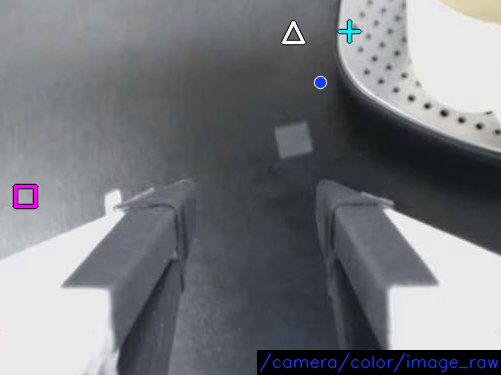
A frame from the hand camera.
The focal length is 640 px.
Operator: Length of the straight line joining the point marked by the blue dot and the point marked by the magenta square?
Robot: Going straight from the point marked by the blue dot to the point marked by the magenta square covers 18.6 centimetres.
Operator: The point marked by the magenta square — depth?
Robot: In this image, the depth of the point marked by the magenta square is roughly 37.9 centimetres.
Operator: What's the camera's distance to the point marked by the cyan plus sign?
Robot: The point marked by the cyan plus sign sits 34.7 centimetres from the camera.
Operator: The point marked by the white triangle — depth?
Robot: Measured from the camera, the point marked by the white triangle is 39.3 centimetres away.
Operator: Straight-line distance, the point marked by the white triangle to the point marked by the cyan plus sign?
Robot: The real-world distance between the point marked by the white triangle and the point marked by the cyan plus sign is approximately 5.4 centimetres.
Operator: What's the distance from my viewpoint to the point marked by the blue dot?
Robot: The point marked by the blue dot lies at roughly 37.9 centimetres from the camera.
